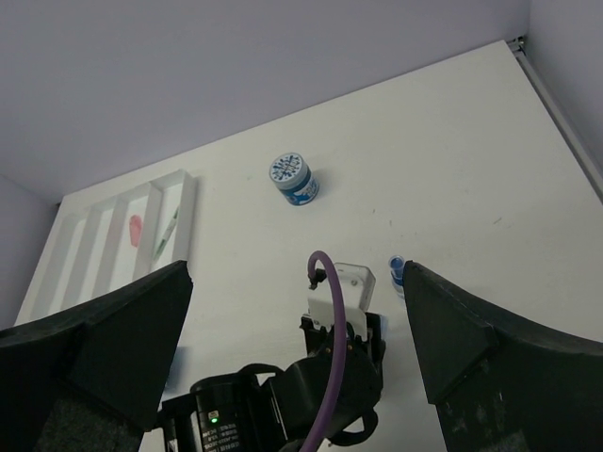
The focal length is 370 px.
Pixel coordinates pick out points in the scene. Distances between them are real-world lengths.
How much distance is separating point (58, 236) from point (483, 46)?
98.7 cm

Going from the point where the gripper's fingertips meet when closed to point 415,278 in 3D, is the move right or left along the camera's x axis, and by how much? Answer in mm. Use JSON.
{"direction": "right", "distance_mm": 43}

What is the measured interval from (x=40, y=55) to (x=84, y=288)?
0.45m

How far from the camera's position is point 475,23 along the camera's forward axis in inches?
25.56

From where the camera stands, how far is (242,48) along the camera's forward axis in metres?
0.66

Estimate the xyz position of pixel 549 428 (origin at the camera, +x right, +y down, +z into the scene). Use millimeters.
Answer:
(41, 35, 62)

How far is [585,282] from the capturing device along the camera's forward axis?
432 millimetres

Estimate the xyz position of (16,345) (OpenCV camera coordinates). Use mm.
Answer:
(-53, 22, 66)

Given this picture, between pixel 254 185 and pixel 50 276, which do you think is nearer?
pixel 254 185

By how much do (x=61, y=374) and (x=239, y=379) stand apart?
25.3cm

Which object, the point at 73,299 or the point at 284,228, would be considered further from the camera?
the point at 73,299

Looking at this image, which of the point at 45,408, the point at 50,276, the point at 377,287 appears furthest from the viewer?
the point at 50,276

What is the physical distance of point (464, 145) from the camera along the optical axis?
591 millimetres

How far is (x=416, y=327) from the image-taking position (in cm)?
12.9

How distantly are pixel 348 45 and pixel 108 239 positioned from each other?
622 mm

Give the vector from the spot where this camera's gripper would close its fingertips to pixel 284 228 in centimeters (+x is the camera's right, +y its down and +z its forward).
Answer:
(-3.9, -1.1, 49.5)

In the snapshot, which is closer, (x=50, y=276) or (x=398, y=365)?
(x=398, y=365)

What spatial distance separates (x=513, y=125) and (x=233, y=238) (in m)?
0.51

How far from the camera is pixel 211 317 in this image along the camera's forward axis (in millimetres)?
608

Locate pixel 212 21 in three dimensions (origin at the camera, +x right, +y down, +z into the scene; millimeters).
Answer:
(-164, -341, 618)

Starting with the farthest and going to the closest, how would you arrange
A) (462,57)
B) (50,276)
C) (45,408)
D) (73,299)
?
1. (50,276)
2. (73,299)
3. (462,57)
4. (45,408)

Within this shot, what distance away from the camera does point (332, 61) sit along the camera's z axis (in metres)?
0.70

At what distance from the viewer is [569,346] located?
6.8 cm

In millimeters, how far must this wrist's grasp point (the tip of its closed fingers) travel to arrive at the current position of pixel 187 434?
197

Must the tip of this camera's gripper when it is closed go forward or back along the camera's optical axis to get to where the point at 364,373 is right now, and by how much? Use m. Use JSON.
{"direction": "forward", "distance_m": 0.130}

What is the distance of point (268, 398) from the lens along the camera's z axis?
300mm

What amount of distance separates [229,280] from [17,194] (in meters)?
0.69
